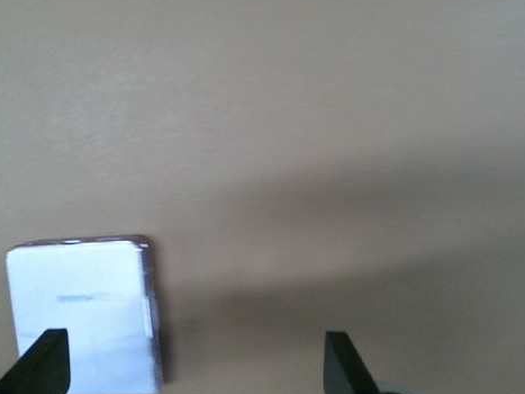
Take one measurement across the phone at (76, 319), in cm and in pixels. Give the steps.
Actual span ~ 7.5 cm
Endpoints: (14, 323), (157, 314)
Apparent span = sqrt((157 - 14)**2 + (323 - 314)**2) = 143 px
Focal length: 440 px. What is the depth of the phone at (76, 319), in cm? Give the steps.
Distance from the camera = focal length * actual span / apparent span = 440 * 7.5 / 143 = 23.1 cm
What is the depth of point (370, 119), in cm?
22.8
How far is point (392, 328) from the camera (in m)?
0.235
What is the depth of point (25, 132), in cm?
23.9
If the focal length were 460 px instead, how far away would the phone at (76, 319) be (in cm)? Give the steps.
Distance from the camera = focal length * actual span / apparent span = 460 * 7.5 / 143 = 24.1 cm
